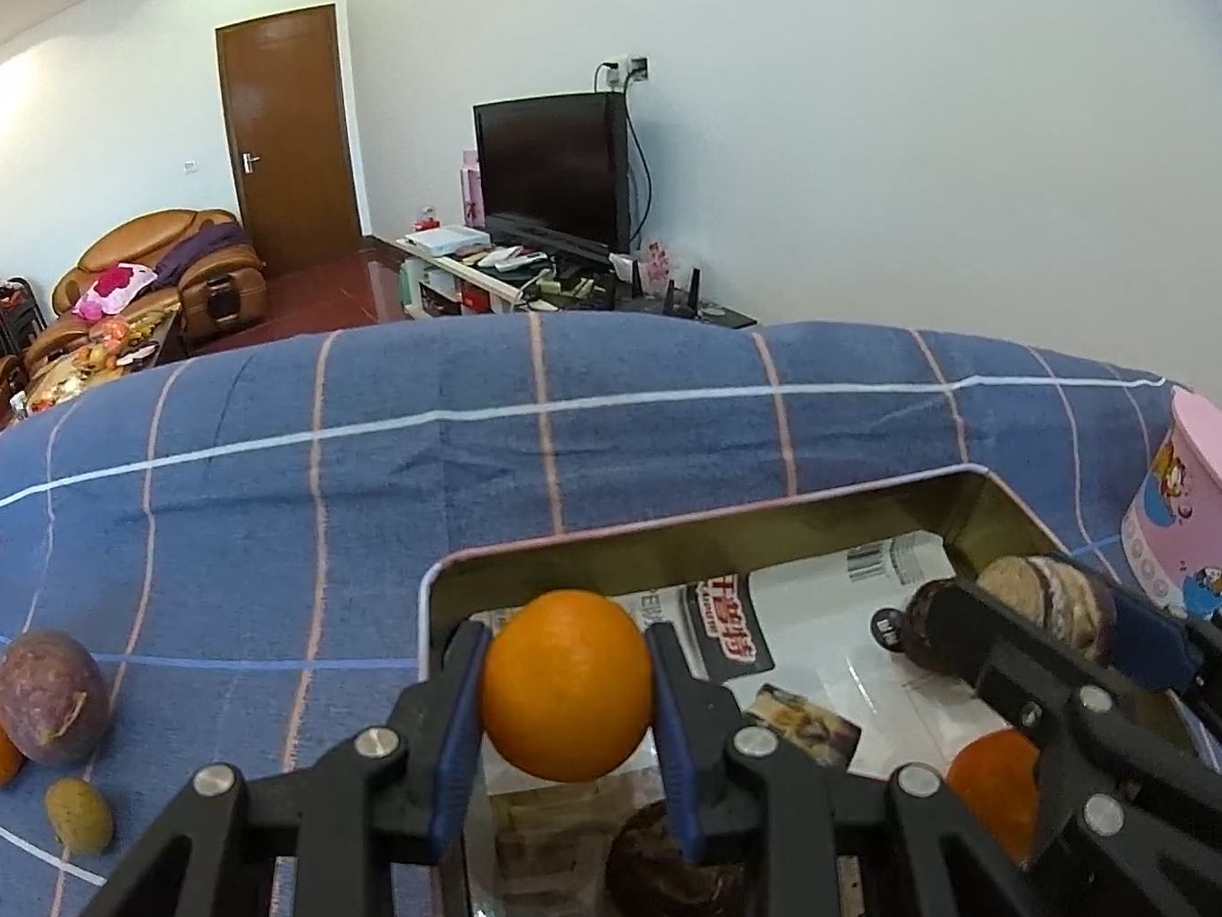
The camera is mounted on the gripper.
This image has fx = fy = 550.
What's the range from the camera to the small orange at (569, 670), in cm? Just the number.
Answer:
9.6
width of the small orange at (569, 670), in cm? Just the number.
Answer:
3.2
